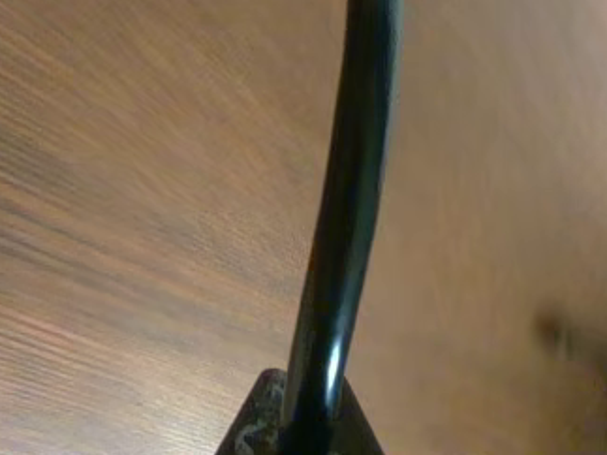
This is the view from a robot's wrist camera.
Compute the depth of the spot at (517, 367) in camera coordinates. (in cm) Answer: Looks like 35.5 centimeters.
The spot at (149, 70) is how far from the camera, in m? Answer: Somewhere near 0.206 meters.
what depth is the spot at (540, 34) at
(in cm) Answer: 32.9 centimeters from the camera.
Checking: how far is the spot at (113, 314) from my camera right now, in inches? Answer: 8.3 inches from the camera.
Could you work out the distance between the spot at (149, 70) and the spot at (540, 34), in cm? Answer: About 22.7 centimeters.
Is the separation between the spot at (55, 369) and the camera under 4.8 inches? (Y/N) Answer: N
